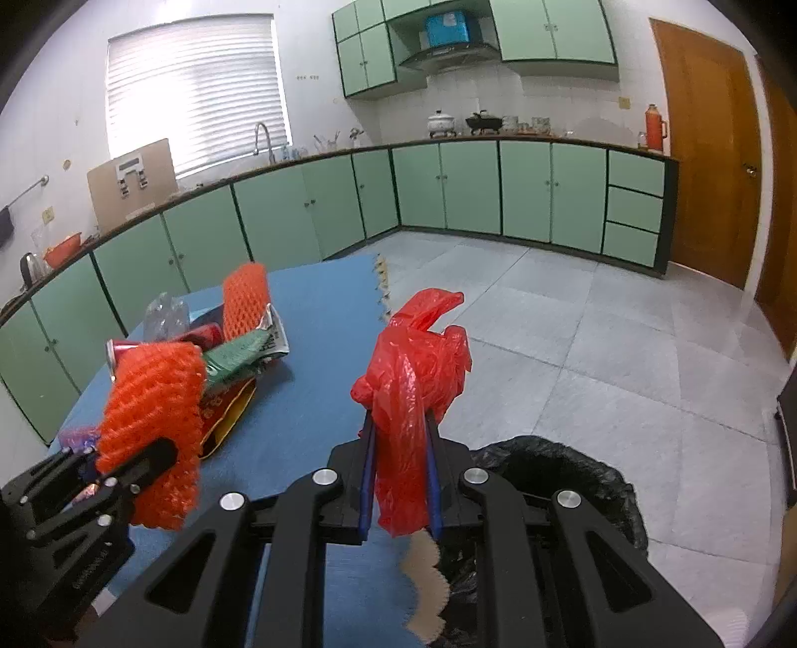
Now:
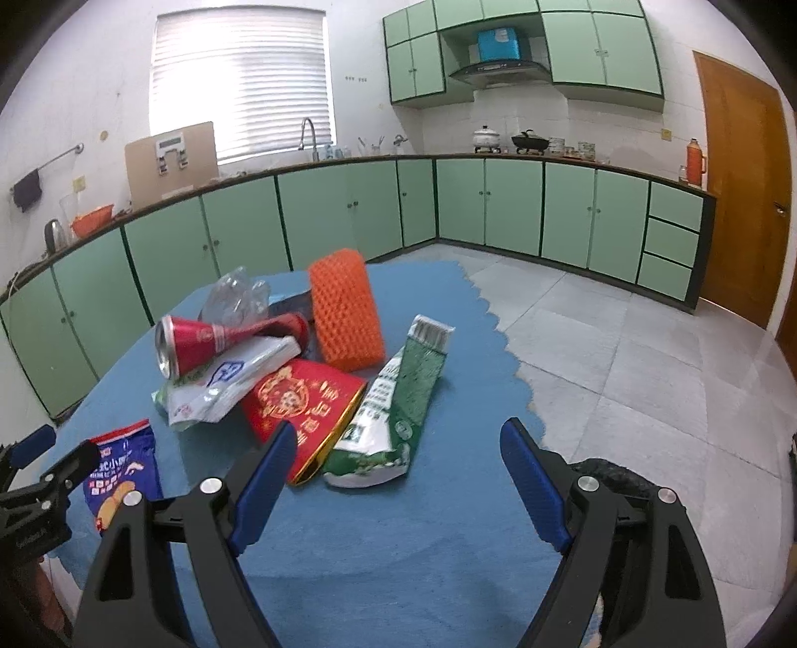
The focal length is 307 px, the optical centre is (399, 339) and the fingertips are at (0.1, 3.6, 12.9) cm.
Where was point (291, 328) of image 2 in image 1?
[204, 338]
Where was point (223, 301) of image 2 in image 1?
[154, 322]
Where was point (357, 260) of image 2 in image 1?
[259, 272]
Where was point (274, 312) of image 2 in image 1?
[196, 325]
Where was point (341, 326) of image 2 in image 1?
[239, 333]
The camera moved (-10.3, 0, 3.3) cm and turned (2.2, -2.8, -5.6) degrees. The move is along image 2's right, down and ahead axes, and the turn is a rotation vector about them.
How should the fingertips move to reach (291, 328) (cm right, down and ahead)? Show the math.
Match in image 1: (204, 338)
Lens distortion: too large to triangulate
Depth by eye: about 26.6 cm
Right of the camera: about -9.7 cm
Down from the camera: about -1.0 cm
Offset = (right, down, depth) - fingertips = (-9.7, -1.0, 26.6) - (0.1, 3.6, 12.9) = (-9.8, -4.6, 13.7) cm
Between the fingers? no
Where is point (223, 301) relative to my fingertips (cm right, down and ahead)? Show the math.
Match in image 1: (154, 322)
Lens distortion: too large to triangulate
Depth by eye: about 23.9 cm
Right of the camera: about -15.6 cm
Down from the camera: about -3.4 cm
Offset = (right, down, depth) - fingertips = (-15.6, -3.4, 23.9) - (0.1, 3.6, 12.9) = (-15.7, -7.0, 11.0) cm
Between the fingers? no
